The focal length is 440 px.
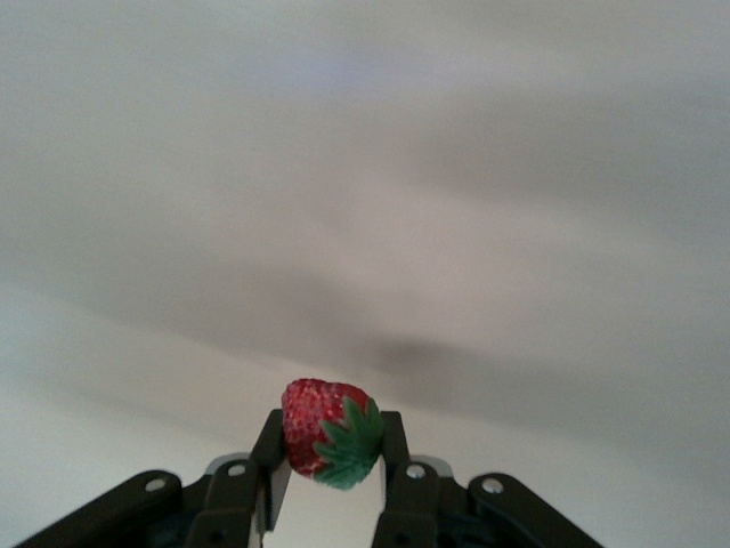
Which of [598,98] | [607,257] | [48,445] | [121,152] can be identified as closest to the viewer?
[598,98]

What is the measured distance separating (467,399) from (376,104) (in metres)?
0.127

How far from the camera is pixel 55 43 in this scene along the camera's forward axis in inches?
6.27

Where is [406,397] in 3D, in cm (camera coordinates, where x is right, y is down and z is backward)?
(1.8, 5.5, -20.1)

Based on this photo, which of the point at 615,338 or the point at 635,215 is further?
the point at 615,338

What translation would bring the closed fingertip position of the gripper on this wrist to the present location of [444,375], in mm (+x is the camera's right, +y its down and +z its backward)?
(44, -17, -26)

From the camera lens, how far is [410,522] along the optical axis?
0.091m

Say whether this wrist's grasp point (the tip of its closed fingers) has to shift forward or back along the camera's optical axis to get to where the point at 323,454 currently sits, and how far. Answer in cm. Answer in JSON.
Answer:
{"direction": "back", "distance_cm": 3.9}

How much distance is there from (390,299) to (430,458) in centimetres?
6.3

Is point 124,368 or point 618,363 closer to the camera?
point 618,363

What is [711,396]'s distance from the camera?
0.167 metres

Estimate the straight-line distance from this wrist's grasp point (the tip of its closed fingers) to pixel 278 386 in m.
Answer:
0.062

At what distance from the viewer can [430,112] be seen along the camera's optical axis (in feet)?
0.466

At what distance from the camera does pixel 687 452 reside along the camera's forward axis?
0.181m

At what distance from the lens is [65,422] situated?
27.2 cm

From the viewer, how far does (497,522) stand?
9.8 centimetres

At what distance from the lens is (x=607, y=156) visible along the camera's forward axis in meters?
0.137

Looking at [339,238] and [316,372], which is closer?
[339,238]

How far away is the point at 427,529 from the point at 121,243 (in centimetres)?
17.5

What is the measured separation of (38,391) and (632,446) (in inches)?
12.59

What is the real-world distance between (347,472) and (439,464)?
30 millimetres

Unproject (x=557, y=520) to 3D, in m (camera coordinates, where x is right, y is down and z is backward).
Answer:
(0.042, 0.054, -0.097)

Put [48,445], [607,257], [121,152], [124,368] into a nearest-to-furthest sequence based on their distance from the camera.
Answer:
[607,257], [121,152], [124,368], [48,445]

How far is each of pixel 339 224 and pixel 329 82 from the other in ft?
0.164

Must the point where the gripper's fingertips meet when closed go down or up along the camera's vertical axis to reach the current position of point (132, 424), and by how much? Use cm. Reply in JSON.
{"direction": "down", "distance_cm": 2.7}

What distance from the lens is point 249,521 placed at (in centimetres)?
9.2

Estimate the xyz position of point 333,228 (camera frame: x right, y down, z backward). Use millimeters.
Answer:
(-13, -18, -169)
